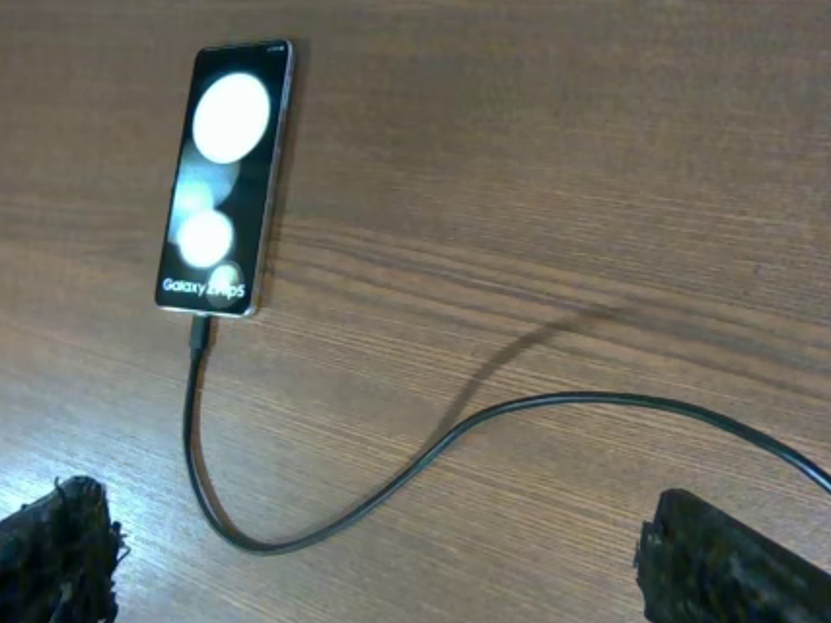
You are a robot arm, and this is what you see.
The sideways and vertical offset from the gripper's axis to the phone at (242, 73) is 90 millimeters left and 29 millimeters up.
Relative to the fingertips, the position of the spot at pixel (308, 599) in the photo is lower.
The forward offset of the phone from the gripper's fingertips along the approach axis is 330 millimeters.
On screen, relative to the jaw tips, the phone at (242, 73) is higher.
